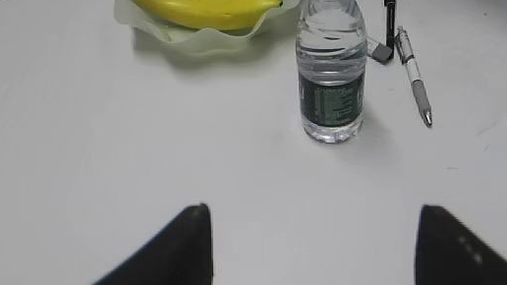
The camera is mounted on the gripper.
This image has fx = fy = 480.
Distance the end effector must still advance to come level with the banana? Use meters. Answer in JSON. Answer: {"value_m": 0.437}
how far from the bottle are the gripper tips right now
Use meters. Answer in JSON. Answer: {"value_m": 0.263}
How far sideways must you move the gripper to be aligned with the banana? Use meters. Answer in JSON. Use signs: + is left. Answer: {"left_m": 0.091}
